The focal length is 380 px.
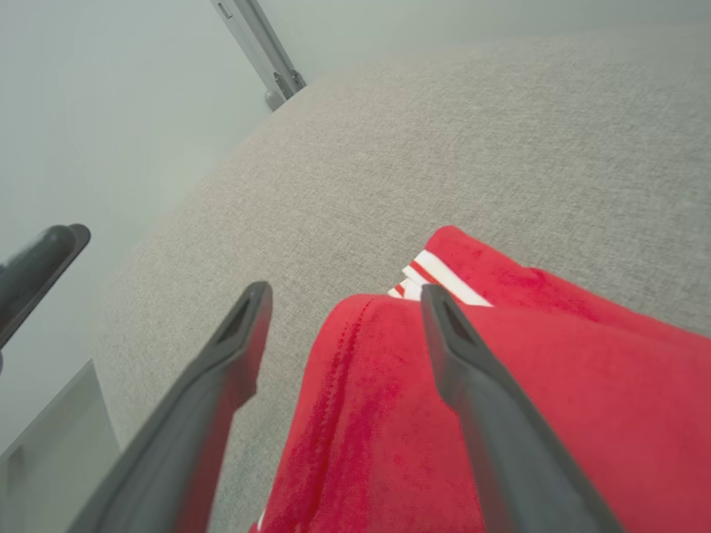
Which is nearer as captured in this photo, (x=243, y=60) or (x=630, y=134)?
(x=630, y=134)

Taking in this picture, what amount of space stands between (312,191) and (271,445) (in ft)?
0.633

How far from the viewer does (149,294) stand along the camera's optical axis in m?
0.337

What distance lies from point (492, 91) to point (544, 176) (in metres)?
0.113

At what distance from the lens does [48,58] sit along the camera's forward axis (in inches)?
24.16

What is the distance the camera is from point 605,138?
213 millimetres

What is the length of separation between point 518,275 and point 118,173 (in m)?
0.807

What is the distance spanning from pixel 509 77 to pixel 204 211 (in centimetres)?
30.2

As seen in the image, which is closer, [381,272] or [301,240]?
[381,272]

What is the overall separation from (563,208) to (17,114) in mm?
827

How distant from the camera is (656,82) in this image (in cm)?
22.5

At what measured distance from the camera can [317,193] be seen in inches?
11.99

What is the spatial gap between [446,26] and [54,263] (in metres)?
0.749

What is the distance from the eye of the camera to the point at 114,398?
0.281 metres

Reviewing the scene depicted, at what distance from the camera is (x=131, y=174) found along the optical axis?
74.5cm

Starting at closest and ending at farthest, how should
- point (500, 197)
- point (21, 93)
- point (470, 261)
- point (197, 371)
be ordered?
1. point (197, 371)
2. point (470, 261)
3. point (500, 197)
4. point (21, 93)

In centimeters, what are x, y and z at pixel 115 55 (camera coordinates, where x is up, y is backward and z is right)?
(41.6, -69.8, -47.1)

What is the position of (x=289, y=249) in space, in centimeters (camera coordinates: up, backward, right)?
(1.3, -27.8, -4.9)

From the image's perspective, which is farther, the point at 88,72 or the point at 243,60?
the point at 243,60

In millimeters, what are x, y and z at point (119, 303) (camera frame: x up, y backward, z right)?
(-37, -357, -232)

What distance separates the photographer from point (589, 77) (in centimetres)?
25.6

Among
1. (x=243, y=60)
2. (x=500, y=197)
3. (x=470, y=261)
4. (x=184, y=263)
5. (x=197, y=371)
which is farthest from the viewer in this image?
(x=243, y=60)

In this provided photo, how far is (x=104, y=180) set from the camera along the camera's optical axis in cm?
71.6
